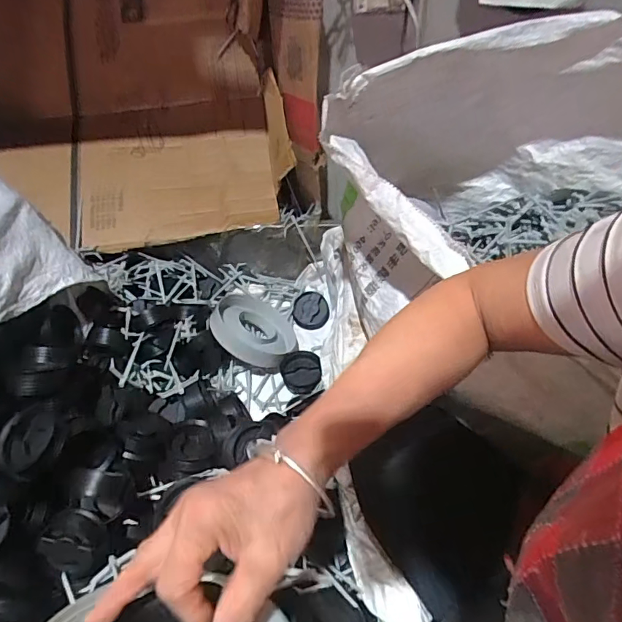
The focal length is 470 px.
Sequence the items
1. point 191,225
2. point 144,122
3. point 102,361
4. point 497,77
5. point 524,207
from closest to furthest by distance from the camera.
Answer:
point 497,77, point 524,207, point 102,361, point 191,225, point 144,122

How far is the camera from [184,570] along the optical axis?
0.253 m

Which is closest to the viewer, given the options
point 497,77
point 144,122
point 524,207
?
point 497,77

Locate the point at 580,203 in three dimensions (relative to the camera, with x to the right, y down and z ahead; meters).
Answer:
(0.390, -0.156, 0.684)

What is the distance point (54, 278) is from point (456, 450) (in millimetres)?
620

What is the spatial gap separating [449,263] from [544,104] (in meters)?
0.360

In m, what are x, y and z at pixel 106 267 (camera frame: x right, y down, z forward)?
(-0.411, -0.087, 0.946)

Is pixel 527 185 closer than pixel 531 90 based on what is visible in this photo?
No

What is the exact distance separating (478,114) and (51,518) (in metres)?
0.766

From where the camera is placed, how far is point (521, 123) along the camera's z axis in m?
0.691

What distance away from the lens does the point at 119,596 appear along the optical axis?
270mm

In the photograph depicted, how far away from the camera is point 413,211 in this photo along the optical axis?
49.1 cm

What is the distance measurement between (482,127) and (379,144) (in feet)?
0.510

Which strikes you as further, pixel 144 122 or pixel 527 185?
pixel 144 122

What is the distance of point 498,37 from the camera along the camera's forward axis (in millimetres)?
542

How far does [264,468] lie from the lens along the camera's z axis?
0.286 meters

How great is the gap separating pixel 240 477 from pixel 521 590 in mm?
158

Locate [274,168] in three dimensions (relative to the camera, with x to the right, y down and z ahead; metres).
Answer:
(-0.072, -0.283, 0.936)

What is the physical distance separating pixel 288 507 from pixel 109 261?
81.3cm

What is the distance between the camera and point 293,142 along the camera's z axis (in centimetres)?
92.0

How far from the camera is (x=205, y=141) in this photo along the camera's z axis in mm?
1056

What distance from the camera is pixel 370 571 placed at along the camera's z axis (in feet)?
1.610
